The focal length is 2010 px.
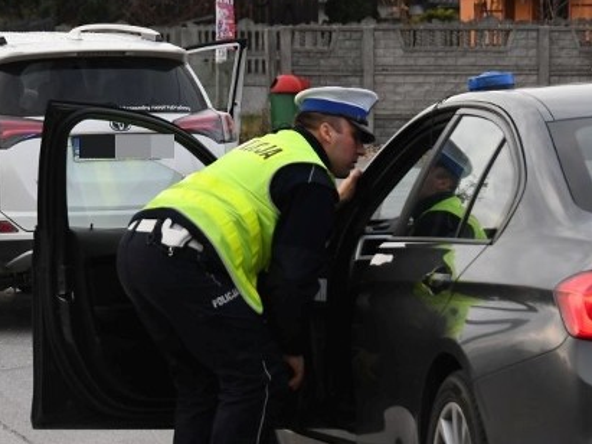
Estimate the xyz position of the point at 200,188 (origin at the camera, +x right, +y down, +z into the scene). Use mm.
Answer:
(-285, -101, 6036)

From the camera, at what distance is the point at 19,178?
10932 mm

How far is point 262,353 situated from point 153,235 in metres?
0.48

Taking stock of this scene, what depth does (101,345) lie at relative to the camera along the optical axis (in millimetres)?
6400

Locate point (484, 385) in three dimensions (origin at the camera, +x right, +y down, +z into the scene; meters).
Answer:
(0.46, 0.40, 5.00)

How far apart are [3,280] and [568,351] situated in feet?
22.5

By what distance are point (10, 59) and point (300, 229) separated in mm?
5460

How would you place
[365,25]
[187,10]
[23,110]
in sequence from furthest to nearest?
1. [187,10]
2. [365,25]
3. [23,110]

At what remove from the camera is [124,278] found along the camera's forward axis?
6050mm

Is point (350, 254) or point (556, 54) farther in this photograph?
point (556, 54)

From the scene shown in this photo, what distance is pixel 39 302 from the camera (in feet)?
20.7

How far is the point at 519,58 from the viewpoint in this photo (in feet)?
105

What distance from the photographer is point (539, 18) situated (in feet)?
142

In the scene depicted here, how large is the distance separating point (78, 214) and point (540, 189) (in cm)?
207

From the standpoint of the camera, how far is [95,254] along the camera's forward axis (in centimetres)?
653

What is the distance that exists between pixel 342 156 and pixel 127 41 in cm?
555

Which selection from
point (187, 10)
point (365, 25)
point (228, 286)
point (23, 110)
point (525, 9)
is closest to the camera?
point (228, 286)

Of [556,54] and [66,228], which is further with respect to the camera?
[556,54]

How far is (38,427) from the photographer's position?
6.31 metres

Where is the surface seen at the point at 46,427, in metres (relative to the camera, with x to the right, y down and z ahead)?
(-0.78, 0.64, 6.30)

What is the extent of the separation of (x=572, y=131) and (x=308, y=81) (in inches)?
1015

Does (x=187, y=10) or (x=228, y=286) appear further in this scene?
(x=187, y=10)

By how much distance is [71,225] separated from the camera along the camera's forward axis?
21.6 ft
